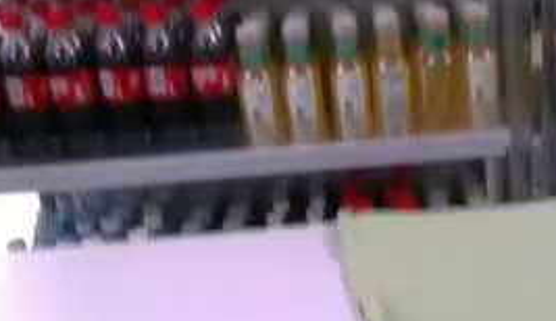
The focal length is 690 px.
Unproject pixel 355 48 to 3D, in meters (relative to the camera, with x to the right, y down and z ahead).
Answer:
(0.126, -0.177, 1.109)

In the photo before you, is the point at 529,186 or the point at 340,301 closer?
the point at 340,301

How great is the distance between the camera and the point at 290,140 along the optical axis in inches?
45.58

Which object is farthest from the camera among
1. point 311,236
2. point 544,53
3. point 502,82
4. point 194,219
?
point 194,219

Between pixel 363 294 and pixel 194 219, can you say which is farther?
pixel 194 219

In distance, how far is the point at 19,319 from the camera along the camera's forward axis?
1.710 ft

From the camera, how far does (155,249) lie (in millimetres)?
610

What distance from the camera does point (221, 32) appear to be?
1.125 m

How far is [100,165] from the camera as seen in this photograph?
45.63 inches

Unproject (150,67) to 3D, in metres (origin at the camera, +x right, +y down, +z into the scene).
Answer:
(-0.188, -0.141, 1.136)

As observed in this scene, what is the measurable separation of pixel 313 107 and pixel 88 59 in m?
0.350

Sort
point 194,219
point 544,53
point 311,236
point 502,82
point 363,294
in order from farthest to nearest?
point 194,219, point 502,82, point 544,53, point 311,236, point 363,294

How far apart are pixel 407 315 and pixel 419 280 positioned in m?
0.051

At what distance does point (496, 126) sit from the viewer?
1100mm

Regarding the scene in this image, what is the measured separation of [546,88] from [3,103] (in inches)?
33.12

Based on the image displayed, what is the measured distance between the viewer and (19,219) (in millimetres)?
1848

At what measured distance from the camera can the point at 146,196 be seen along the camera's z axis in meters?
1.385

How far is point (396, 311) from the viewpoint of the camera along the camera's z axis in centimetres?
45.5

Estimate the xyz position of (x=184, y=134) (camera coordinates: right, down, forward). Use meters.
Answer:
(-0.144, -0.040, 1.169)

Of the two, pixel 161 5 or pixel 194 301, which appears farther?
pixel 161 5

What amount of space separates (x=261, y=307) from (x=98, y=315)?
0.114 m

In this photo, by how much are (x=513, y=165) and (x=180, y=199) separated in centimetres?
64.1

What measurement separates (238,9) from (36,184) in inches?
19.75
